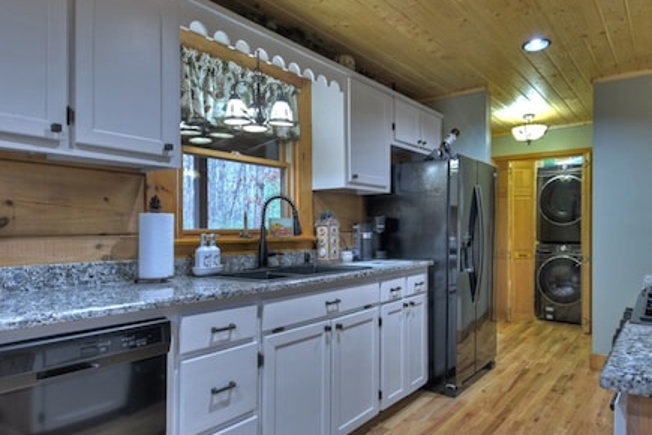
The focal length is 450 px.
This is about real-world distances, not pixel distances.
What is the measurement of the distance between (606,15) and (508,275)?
3.73m

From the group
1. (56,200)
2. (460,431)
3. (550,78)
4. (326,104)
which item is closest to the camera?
(56,200)

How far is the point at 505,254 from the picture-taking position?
5.66m

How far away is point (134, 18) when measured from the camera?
6.10 feet

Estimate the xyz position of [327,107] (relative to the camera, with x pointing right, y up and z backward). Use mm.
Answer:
(20, 727, -3033)

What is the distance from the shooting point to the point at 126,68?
183 centimetres

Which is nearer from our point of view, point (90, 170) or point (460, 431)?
point (90, 170)

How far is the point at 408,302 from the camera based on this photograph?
2.92m

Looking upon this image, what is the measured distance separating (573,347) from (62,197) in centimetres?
437

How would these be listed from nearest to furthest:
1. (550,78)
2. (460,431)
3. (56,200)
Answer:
(56,200)
(460,431)
(550,78)

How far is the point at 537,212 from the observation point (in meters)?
5.48

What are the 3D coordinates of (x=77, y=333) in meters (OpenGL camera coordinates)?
(-0.72, -0.34, -1.38)

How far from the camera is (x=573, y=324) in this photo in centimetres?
516

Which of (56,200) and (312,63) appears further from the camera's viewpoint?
(312,63)

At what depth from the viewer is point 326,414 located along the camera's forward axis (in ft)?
7.29

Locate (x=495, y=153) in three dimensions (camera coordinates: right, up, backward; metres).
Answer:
(2.18, 0.81, -5.68)

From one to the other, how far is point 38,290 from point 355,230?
2045 mm

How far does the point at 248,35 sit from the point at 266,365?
157 centimetres

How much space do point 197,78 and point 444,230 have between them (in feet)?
6.02

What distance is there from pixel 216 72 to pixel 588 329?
4.64m

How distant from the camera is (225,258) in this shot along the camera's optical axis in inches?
98.9

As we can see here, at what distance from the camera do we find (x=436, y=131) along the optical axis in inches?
155

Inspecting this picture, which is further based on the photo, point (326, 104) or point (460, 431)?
point (326, 104)
